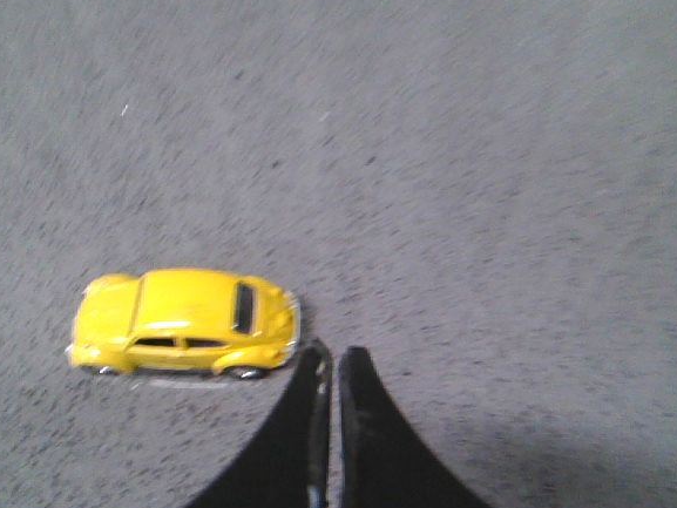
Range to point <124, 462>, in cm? It's about 26.2 cm away.
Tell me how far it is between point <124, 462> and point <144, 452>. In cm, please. Just about 0.9 cm.
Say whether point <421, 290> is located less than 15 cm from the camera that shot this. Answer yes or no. No
